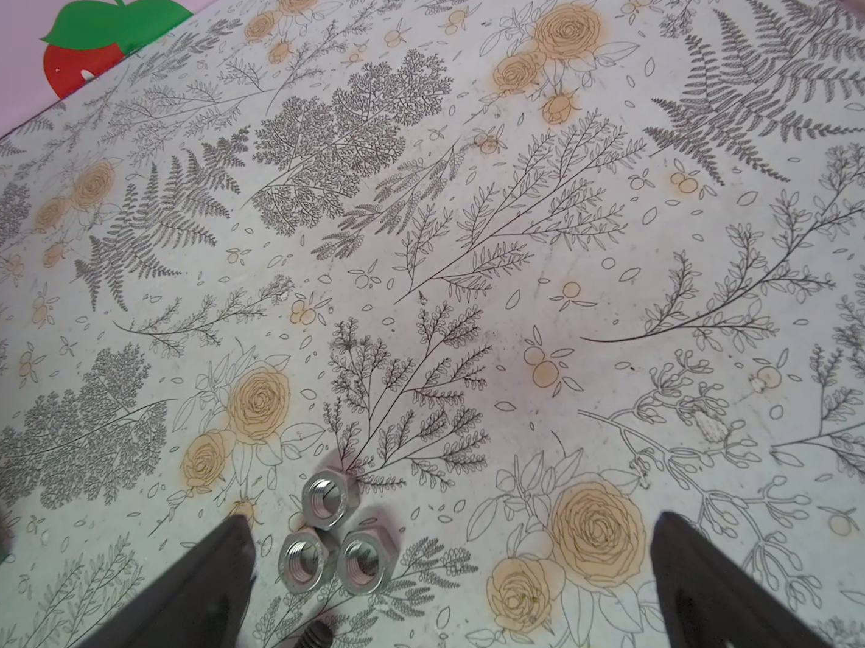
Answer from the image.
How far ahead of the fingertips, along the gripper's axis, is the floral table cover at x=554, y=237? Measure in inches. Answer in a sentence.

The along-axis distance from the fingertips to the floral table cover at x=554, y=237 works out to 6.0 inches.

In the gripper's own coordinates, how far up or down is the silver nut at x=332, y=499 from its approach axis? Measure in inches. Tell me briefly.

The gripper should go 3.2 inches down.

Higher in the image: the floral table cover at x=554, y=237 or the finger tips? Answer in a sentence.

In the image, the floral table cover at x=554, y=237 appears higher than the finger tips.

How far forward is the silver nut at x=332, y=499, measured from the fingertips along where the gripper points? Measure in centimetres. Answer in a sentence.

In the gripper's forward direction, the gap from the tips to the silver nut at x=332, y=499 measures 7.8 centimetres.

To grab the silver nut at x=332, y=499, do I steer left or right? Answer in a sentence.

Relative to the end effector, the silver nut at x=332, y=499 falls on the left.

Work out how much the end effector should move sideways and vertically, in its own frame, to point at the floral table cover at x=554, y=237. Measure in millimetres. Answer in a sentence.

It's 54 millimetres right and 21 millimetres up in the gripper's frame.

